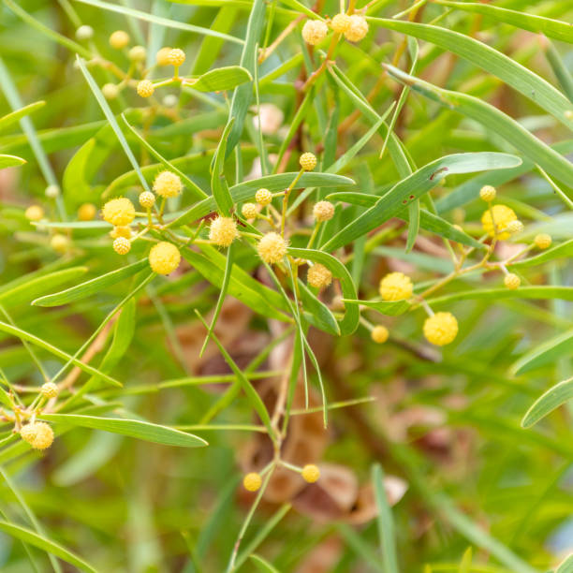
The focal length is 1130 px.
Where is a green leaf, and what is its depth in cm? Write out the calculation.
Location: (417, 191)
Edges: (321, 247), (514, 155)
Size in pixels = sqrt((514 - 321)^2 + (247 - 155)^2) = 214 px
True size ≈ 4.8 cm
Distance from the camera = focal length * true size / size in pixels = 1130 * 4.8 / 214 = 25.3 cm
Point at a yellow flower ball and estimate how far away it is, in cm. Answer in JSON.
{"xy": [498, 221], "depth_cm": 28.5}
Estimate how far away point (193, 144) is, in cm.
34.5
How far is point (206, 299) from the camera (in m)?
0.379
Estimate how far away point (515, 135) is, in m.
0.249
